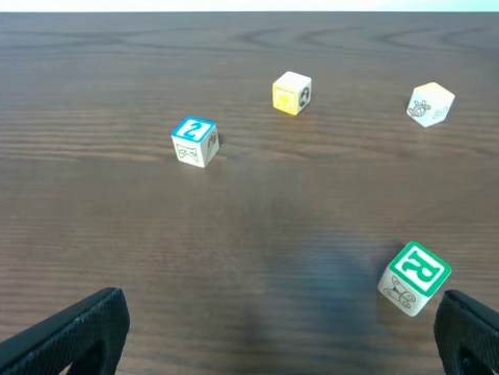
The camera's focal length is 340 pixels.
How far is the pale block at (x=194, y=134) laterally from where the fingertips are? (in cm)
Left: 7.2 centimeters.
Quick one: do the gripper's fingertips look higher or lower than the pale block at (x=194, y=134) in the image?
Lower.
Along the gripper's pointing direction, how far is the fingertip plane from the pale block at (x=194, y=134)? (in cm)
Approximately 20.7 centimeters.
